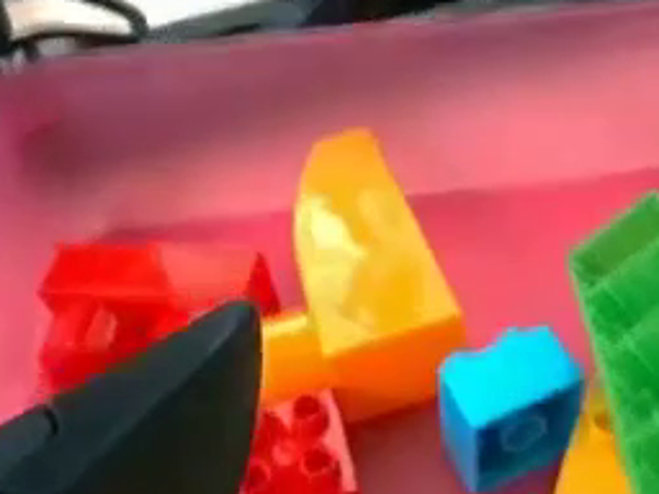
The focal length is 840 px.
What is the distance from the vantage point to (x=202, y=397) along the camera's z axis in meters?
0.089

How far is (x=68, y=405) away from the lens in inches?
3.16

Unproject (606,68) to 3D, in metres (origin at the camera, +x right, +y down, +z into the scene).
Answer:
(0.097, -0.063, 0.280)

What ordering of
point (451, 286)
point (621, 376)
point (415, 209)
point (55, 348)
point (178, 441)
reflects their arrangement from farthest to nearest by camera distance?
point (415, 209) > point (451, 286) > point (55, 348) > point (621, 376) > point (178, 441)

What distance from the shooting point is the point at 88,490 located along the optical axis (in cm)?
6.9

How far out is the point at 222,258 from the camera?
0.251 meters

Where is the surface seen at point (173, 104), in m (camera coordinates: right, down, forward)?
(-0.052, -0.049, 0.291)

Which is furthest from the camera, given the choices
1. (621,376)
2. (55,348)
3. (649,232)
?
(55,348)

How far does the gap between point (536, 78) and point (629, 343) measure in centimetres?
15.2

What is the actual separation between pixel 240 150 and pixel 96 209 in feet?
0.179

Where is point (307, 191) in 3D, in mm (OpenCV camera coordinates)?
(-6, -18, 269)

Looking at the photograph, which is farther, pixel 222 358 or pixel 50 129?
pixel 50 129

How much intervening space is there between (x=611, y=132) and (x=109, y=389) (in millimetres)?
250

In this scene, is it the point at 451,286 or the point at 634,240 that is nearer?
the point at 634,240

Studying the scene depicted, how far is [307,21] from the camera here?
335mm

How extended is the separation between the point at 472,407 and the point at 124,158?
0.525 feet

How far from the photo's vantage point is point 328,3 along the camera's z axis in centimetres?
33.0

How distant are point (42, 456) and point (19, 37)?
1.111 ft

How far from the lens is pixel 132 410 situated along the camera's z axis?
0.255 feet

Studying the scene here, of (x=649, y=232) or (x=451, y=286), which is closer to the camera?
(x=649, y=232)

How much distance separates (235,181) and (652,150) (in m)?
0.152

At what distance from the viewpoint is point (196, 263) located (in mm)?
251

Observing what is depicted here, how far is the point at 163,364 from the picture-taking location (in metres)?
0.089
